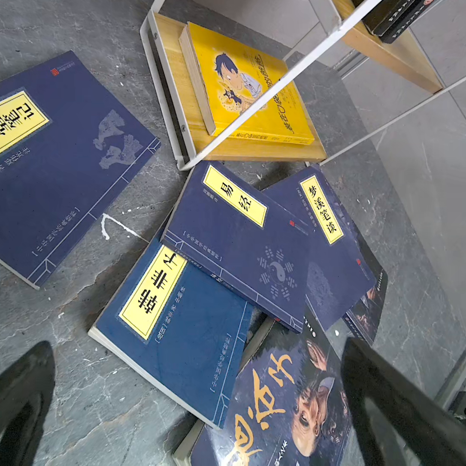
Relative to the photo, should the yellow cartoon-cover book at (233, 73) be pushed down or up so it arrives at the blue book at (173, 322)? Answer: down
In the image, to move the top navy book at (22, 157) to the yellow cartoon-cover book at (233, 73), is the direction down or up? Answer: up
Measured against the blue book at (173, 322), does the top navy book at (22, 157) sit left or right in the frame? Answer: left
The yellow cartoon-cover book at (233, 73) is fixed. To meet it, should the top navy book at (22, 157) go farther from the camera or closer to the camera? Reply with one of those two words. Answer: farther
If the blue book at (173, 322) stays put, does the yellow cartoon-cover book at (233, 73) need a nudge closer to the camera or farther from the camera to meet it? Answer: closer
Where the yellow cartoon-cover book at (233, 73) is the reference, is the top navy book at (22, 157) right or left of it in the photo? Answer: left
